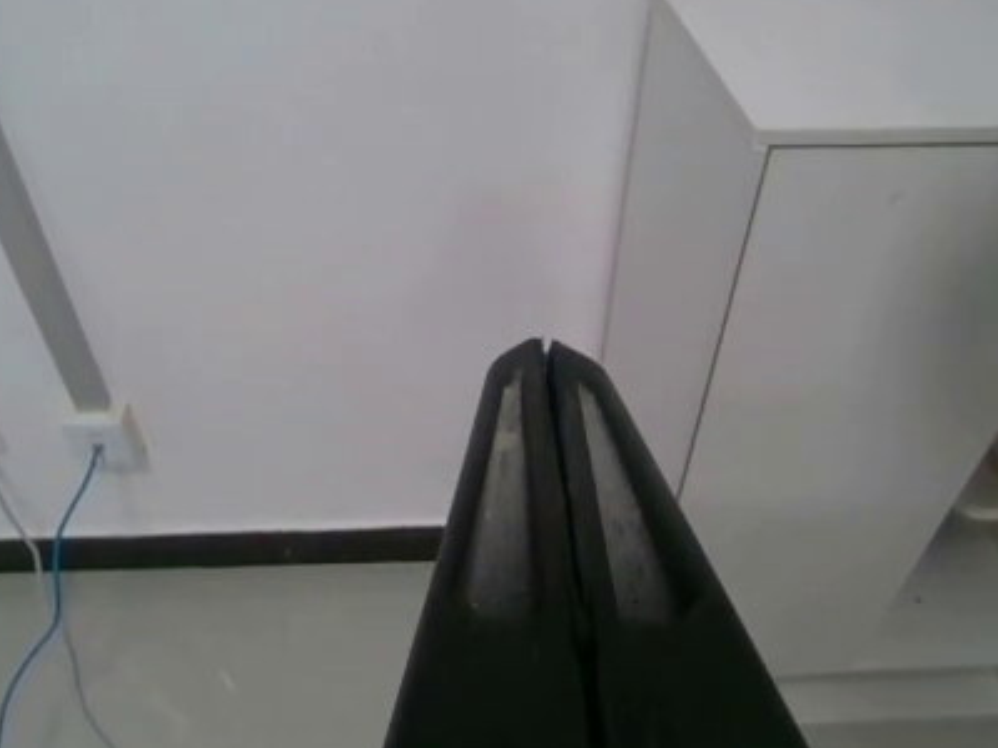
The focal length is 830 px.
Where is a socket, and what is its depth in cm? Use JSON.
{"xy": [96, 430], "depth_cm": 91.0}
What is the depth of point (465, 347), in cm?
89.1
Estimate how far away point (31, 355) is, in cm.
86.3
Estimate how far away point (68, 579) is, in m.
1.11
